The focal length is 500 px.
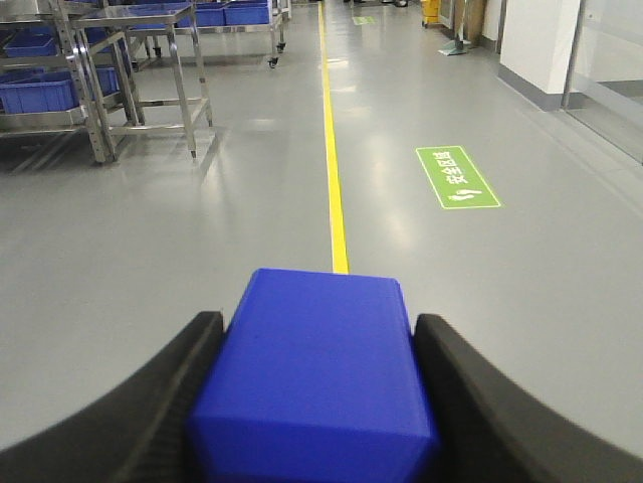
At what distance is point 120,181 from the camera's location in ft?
8.694

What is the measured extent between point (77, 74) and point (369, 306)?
288.5 centimetres

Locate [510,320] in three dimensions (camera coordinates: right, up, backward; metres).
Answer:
(0.601, -0.305, -1.581)

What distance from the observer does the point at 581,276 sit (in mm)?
1768

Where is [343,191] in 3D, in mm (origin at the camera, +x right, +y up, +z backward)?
(109, 161, -2433)

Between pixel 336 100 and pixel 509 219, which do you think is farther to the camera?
pixel 336 100

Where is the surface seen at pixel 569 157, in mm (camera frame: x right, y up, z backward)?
(1328, 358, -2680)

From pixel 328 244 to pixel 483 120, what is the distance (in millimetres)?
1790

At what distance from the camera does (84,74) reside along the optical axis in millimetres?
2662

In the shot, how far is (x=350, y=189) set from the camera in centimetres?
245.2

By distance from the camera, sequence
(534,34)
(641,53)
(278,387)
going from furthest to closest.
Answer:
(534,34)
(641,53)
(278,387)

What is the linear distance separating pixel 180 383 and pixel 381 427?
3.4 cm

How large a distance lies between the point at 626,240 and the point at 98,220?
222.8cm

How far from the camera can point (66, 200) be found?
8.102 ft

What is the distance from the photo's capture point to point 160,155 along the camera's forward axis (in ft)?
9.703

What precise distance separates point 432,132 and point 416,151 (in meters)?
0.328

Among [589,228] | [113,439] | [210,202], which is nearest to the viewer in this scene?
[113,439]

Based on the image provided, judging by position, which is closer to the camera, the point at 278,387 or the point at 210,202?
the point at 278,387

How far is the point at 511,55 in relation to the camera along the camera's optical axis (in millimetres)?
3837

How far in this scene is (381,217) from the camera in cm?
219.3

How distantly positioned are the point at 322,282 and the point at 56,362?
1.629m

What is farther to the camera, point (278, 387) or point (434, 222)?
point (434, 222)

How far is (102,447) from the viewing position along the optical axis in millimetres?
66
